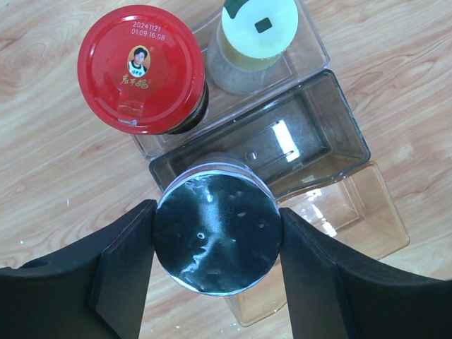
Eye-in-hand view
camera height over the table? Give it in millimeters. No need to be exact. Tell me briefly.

It's 302mm up.

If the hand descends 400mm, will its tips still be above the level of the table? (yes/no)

no

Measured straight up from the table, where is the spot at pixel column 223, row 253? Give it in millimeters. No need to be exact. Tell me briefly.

It's 183mm up.

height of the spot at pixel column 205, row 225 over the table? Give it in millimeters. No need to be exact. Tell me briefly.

It's 181mm up.

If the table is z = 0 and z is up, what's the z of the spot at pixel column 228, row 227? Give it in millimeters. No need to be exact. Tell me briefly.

Its height is 182mm.

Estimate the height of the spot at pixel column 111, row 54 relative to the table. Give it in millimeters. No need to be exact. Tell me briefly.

Its height is 141mm.

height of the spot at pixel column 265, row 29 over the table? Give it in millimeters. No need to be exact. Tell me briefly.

It's 111mm up.

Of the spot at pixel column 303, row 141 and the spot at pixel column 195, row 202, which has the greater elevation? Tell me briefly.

The spot at pixel column 195, row 202 is higher.

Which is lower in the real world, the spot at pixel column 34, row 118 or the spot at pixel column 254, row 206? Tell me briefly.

It's the spot at pixel column 34, row 118.

